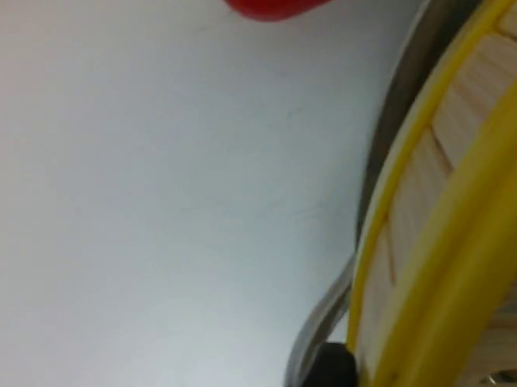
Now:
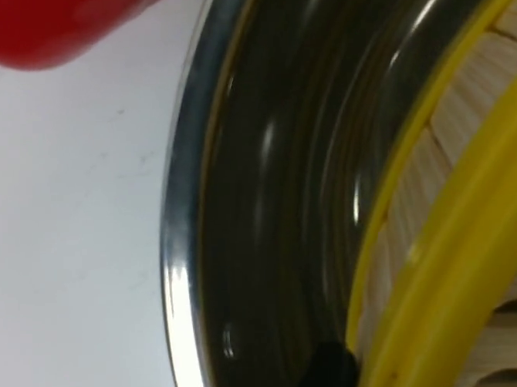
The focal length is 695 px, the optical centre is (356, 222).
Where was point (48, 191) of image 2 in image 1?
[218, 130]
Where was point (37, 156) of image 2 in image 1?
[216, 102]
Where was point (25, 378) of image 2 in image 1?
[164, 281]
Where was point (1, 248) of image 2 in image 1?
[170, 170]
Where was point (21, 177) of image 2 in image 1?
[200, 116]
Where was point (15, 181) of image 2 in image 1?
[195, 118]
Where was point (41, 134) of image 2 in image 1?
[223, 85]
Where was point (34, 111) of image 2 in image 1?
[221, 67]
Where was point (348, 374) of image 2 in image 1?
on the gripper
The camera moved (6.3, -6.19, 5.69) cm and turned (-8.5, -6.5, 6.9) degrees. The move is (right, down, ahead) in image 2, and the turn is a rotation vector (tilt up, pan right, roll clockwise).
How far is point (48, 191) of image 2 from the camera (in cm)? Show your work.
Same point in image 1: (218, 130)
Lens distortion: small
With the camera's turn undone = (218, 130) rotated by (8.5, 6.5, -6.9) degrees = (279, 38)
Shift in x = 279 - 48 = 231 px
Pixels from centre = 279 - 356 = -77 px
Depth = (focal length * move right - pixels from centre * move ahead) / shift = (695 * 6.3 - (-77) * 5.69) / 231 = (4378.5 - (-438.13)) / 231 = 4816.63 / 231 = 20.9 cm
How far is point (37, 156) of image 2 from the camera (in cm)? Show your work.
Same point in image 1: (216, 102)
Lens distortion: small
With the camera's turn undone = (216, 102) rotated by (8.5, 6.5, -6.9) degrees = (273, 9)
Shift in x = 273 - 37 = 236 px
Pixels from centre = 273 - 356 = -83 px
Depth = (focal length * move right - pixels from centre * move ahead) / shift = (695 * 6.3 - (-83) * 5.69) / 236 = (4378.5 - (-472.27)) / 236 = 4850.77 / 236 = 20.6 cm
